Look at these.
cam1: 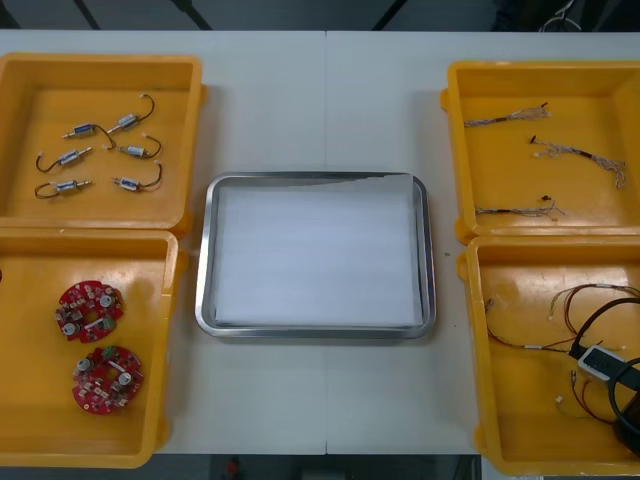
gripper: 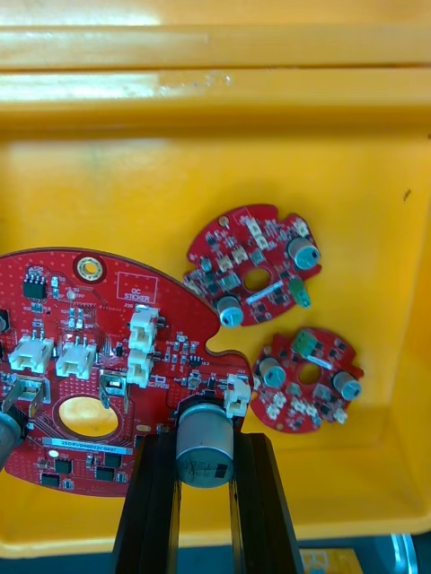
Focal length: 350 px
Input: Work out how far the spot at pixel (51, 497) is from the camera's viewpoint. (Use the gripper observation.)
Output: 282 millimetres
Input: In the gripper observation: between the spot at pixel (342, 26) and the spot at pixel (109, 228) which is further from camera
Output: the spot at pixel (109, 228)
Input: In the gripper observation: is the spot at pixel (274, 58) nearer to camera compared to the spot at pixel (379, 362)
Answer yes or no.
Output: yes
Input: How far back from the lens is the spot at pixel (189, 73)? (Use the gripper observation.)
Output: 148 millimetres
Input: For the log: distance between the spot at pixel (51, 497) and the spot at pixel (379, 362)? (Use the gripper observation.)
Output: 286 millimetres
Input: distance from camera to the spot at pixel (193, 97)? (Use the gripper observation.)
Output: 151 millimetres
